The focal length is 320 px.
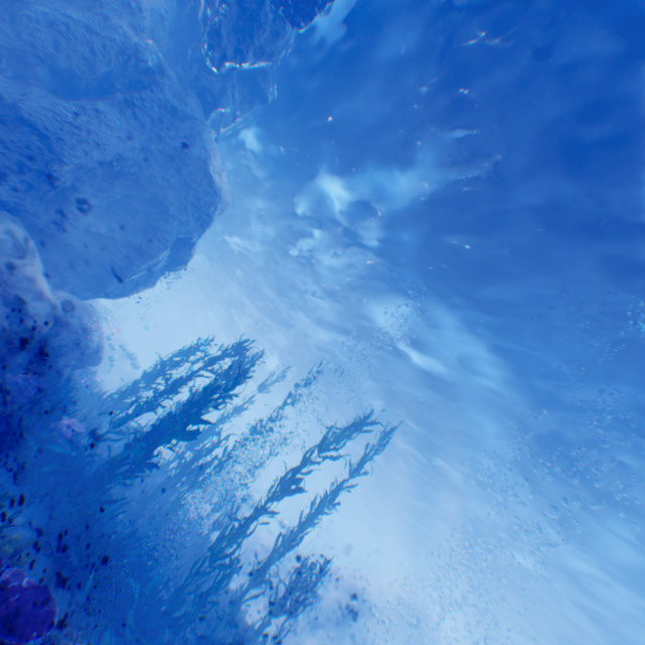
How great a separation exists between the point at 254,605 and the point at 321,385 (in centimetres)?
1531

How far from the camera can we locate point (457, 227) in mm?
10086

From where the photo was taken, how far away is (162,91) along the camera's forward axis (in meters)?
9.92

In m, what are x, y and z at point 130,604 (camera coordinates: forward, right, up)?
(7.41, -4.41, -6.47)

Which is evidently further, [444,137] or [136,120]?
[136,120]

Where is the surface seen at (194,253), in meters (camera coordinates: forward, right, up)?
(13.55, -5.40, 2.90)

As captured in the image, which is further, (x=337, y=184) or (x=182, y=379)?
(x=337, y=184)

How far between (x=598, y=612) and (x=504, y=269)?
19.9m

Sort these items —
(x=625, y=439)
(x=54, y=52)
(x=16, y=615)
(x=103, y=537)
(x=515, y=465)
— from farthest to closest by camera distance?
1. (x=515, y=465)
2. (x=625, y=439)
3. (x=54, y=52)
4. (x=103, y=537)
5. (x=16, y=615)

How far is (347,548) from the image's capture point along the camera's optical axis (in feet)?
262

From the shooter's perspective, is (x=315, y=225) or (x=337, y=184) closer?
(x=337, y=184)

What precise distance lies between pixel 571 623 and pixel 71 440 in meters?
28.4

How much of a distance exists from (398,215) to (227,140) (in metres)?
10.5

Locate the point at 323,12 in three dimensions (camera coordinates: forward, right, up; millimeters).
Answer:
(8164, 13, 7845)

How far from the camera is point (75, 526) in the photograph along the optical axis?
763cm

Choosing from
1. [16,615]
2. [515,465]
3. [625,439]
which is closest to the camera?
[16,615]

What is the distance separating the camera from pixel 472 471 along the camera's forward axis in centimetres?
1761

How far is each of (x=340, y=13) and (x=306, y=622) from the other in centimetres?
3368

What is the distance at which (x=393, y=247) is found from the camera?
12.5 metres

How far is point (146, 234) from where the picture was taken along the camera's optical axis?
11.7 m

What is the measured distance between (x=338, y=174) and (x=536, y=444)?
1330 centimetres

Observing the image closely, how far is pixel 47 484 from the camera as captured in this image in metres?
7.85

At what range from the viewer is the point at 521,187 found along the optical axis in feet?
26.9
